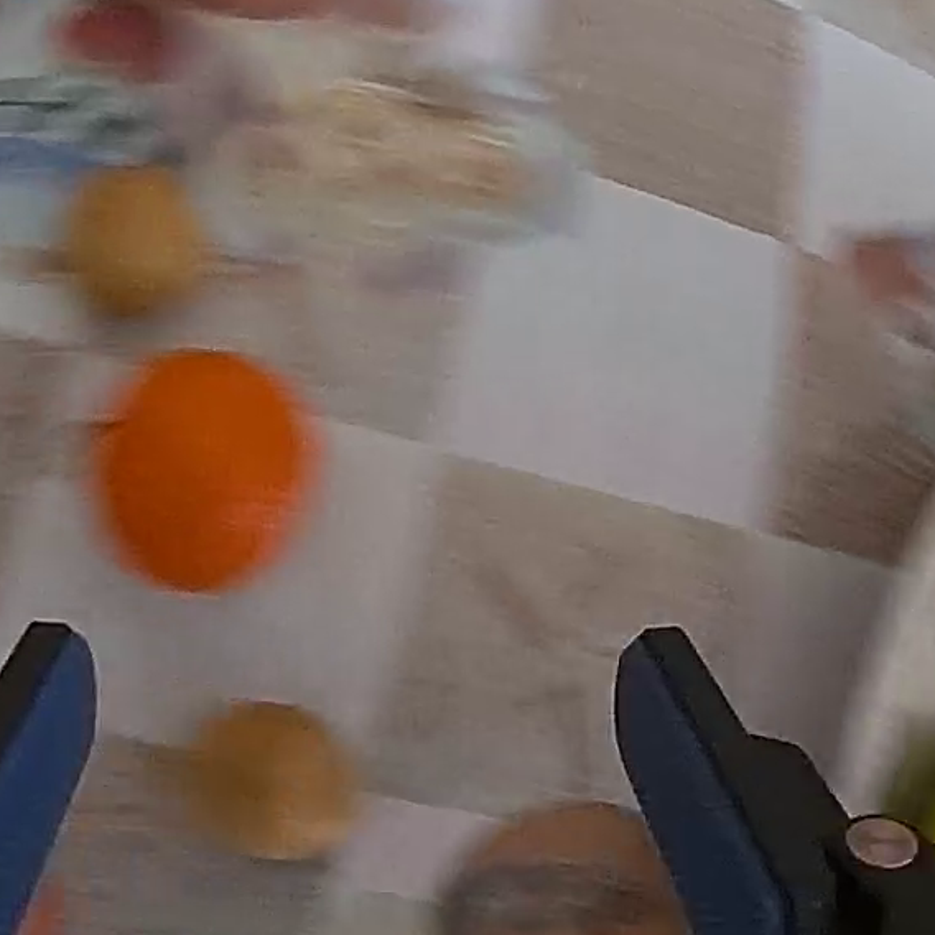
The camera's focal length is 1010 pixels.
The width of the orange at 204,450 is 3.1 cm.
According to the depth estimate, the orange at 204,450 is 14.0 cm from the camera.
